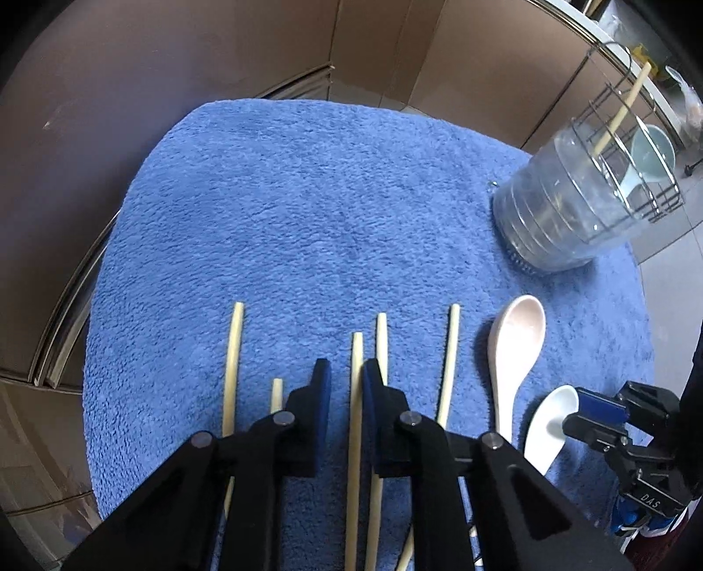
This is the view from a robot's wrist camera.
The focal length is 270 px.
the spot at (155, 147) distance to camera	0.150 metres
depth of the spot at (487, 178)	0.182 metres
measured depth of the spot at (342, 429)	0.113 metres
